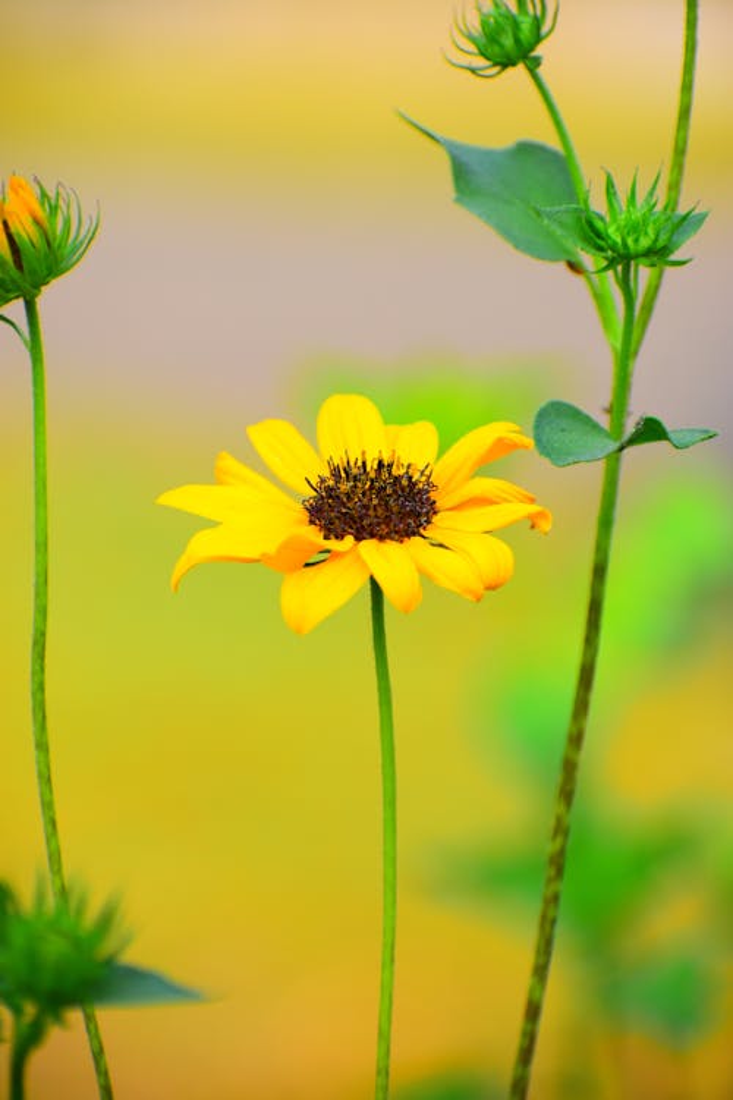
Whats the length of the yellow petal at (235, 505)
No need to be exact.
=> The maximum extent of the yellow petal at (235, 505) is roughly 1 inch.
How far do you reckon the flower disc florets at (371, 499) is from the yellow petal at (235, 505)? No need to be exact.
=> Straight-line distance, the flower disc florets at (371, 499) to the yellow petal at (235, 505): 1 inch.
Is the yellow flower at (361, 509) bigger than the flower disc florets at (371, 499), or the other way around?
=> Of the yellow flower at (361, 509) and the flower disc florets at (371, 499), the bigger one in real life is the yellow flower.
